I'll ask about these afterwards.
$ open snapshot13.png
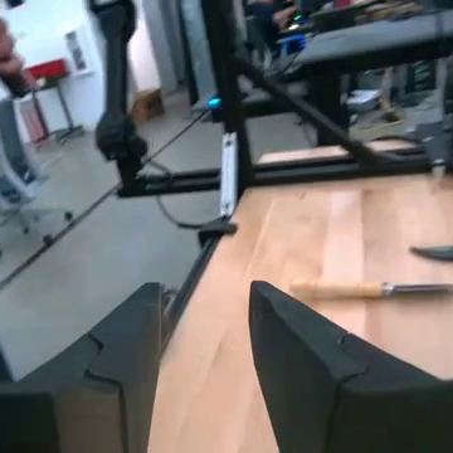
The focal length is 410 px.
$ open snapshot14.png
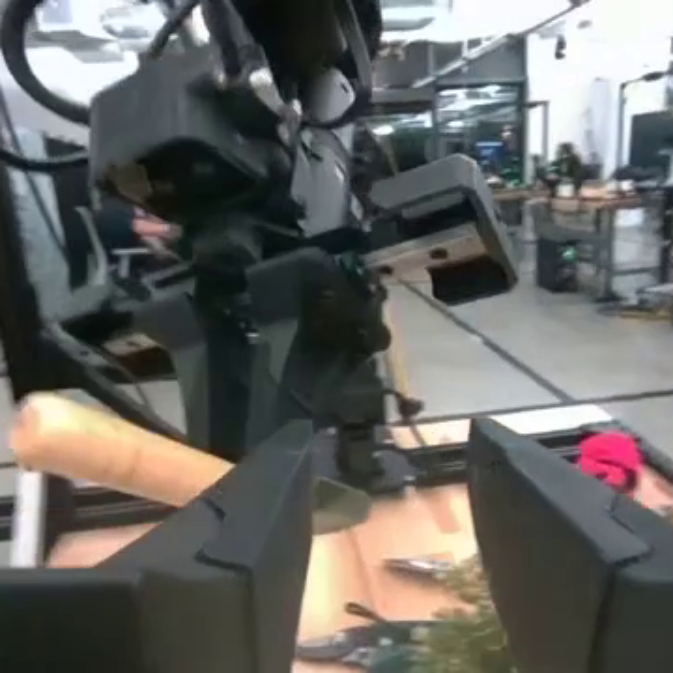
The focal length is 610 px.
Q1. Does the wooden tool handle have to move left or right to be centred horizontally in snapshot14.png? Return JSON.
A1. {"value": "right"}

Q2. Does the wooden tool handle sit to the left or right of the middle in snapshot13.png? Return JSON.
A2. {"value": "right"}

